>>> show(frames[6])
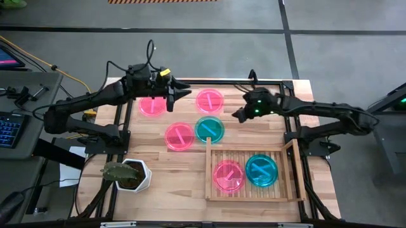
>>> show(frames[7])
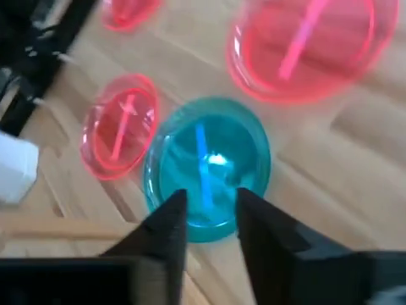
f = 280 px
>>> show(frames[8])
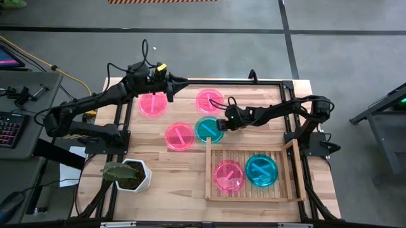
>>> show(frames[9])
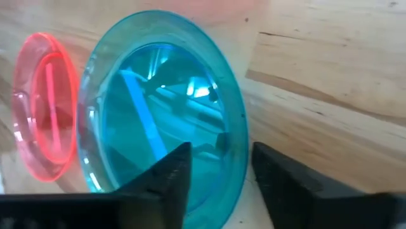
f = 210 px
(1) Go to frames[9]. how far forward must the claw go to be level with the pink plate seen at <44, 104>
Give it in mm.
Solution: 99 millimeters.
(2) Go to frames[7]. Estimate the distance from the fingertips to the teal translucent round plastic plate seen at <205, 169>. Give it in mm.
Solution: 194 millimeters.
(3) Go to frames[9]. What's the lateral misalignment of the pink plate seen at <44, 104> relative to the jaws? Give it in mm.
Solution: 174 millimeters to the left.
